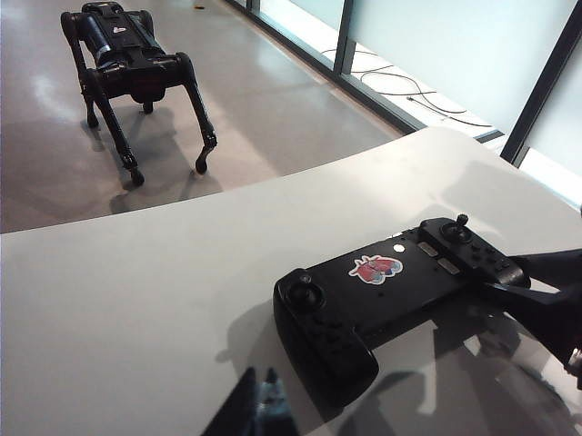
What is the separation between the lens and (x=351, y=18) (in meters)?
2.161

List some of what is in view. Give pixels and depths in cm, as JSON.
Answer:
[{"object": "controller", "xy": [391, 291], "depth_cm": 36.1}, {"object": "robot dog", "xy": [128, 64], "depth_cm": 126.9}, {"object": "rounded stick", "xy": [309, 292], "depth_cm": 33.5}]

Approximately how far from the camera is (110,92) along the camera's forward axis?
1.268m

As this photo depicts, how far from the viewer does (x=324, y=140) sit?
6.337 ft

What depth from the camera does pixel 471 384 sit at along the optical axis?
336 millimetres

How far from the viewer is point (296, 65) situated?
2530mm

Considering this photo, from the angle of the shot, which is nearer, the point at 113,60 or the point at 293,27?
the point at 113,60

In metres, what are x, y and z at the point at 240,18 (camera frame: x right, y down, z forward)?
(-0.428, -1.471, 3.038)

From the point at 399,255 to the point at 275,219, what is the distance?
0.457 feet

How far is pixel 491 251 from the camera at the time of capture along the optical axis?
0.394 m

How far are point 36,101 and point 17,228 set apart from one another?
86.7 cm

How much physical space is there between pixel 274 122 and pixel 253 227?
5.372 ft

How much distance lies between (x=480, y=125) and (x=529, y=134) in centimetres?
47.7

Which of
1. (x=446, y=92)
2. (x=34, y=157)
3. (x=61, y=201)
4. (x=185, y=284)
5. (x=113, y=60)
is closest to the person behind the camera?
(x=185, y=284)

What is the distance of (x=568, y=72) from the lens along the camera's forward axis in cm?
129.8

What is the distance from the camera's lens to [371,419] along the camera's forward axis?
307mm

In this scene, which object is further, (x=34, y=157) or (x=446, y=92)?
(x=446, y=92)

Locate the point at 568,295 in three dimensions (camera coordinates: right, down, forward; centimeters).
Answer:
(19.4, 5.5, 29.8)
